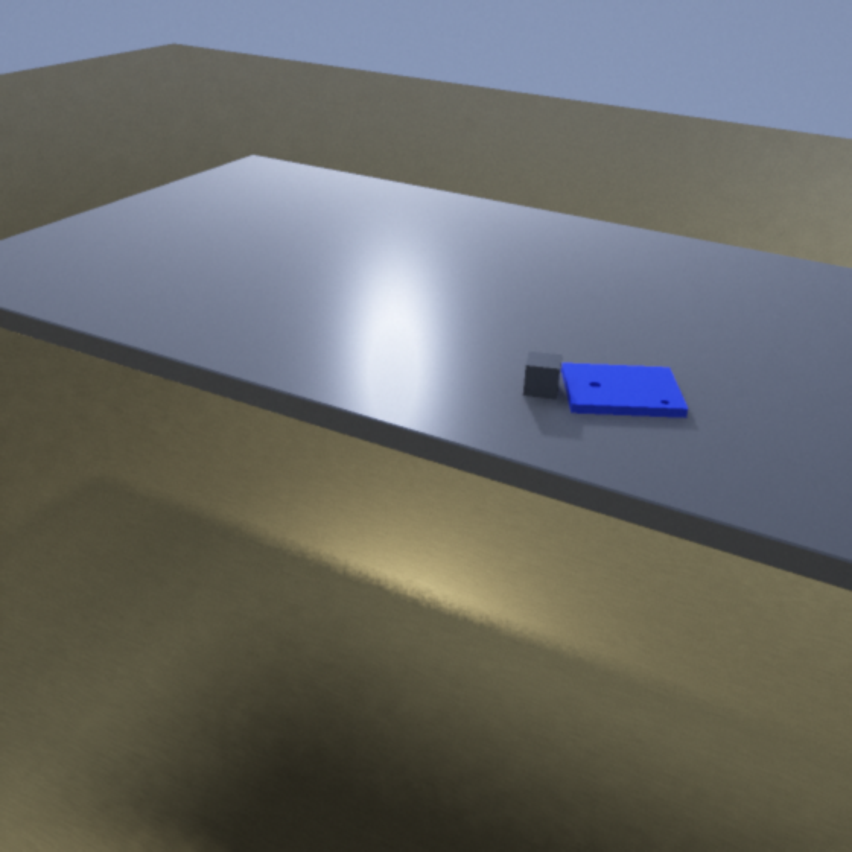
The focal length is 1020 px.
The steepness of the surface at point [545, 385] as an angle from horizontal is 90 degrees.
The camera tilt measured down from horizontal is 29 degrees.
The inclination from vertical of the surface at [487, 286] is 90 degrees.
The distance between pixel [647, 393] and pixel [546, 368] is 110 millimetres.
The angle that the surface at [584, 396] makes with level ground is 1 degree.
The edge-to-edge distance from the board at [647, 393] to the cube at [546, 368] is 6 millimetres.
